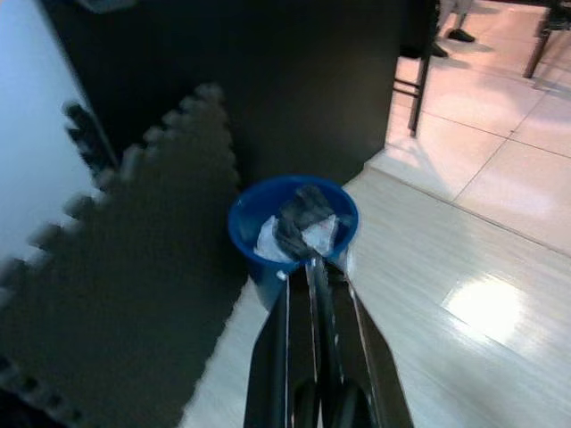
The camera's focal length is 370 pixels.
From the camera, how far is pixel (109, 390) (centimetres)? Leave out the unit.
54
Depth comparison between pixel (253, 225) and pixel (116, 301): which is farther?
pixel (253, 225)
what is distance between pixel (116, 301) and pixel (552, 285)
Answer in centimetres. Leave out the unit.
103
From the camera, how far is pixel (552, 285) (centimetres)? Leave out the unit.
95
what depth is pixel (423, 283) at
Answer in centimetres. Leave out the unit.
99
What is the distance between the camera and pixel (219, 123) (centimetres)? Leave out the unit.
74
